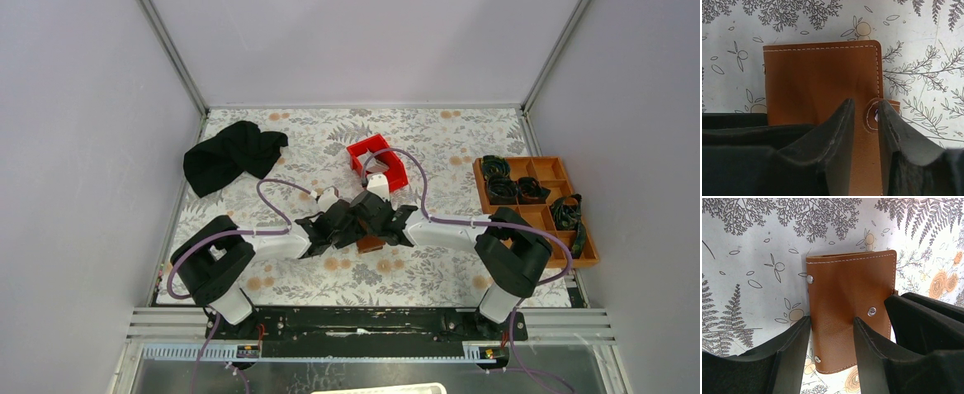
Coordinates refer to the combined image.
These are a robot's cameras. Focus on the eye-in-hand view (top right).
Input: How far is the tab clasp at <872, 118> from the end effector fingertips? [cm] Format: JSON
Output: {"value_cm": 1.6}
